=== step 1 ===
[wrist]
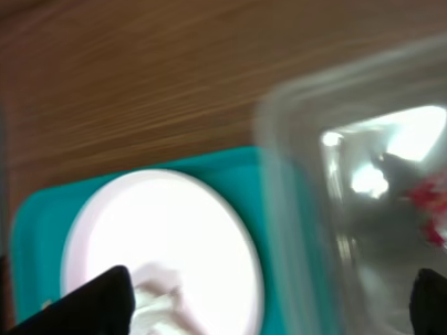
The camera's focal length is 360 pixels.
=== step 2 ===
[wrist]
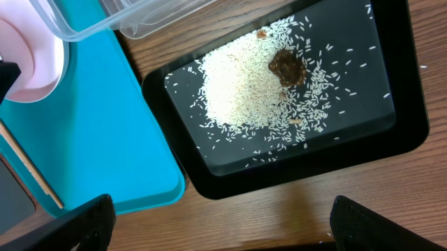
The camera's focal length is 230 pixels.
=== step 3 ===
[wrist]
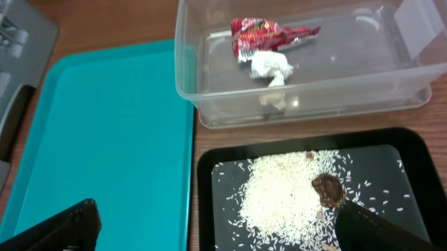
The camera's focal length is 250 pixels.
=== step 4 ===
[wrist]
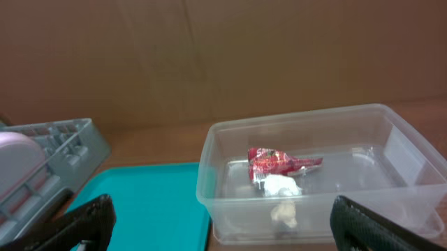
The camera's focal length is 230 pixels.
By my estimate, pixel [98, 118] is 71.0 cm from the camera.
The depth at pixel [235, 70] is 55.9 cm.
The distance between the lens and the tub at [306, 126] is 42.1 cm.
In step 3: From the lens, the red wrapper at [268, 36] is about 38.0 cm away.
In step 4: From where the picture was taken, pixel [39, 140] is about 64.4 cm away.
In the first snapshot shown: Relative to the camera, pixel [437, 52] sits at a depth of 22.5 cm.
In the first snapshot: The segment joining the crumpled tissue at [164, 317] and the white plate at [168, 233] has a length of 6.7 cm.
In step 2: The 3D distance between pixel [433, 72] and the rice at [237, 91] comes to 20.9 cm.
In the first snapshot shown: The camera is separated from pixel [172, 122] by 31.7 cm.
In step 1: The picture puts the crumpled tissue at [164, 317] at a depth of 30.1 cm.
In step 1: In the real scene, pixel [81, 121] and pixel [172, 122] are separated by 10.3 cm, point to point.
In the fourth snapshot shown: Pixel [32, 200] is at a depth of 43.2 cm.
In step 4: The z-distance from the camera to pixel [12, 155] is 40.4 cm.
